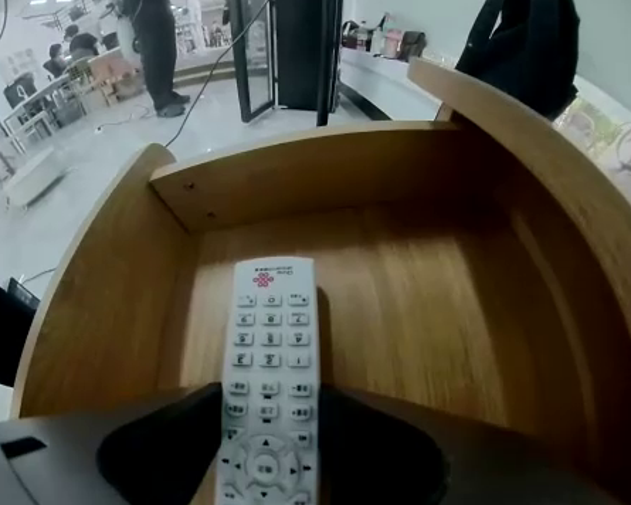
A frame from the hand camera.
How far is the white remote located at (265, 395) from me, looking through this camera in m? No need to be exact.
approximately 0.08 metres
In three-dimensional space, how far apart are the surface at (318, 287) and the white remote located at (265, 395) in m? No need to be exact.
approximately 0.08 metres
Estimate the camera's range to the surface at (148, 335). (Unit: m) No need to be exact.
approximately 0.11 metres
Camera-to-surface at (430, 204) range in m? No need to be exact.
approximately 0.18 metres
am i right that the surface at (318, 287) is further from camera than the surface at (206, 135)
nope
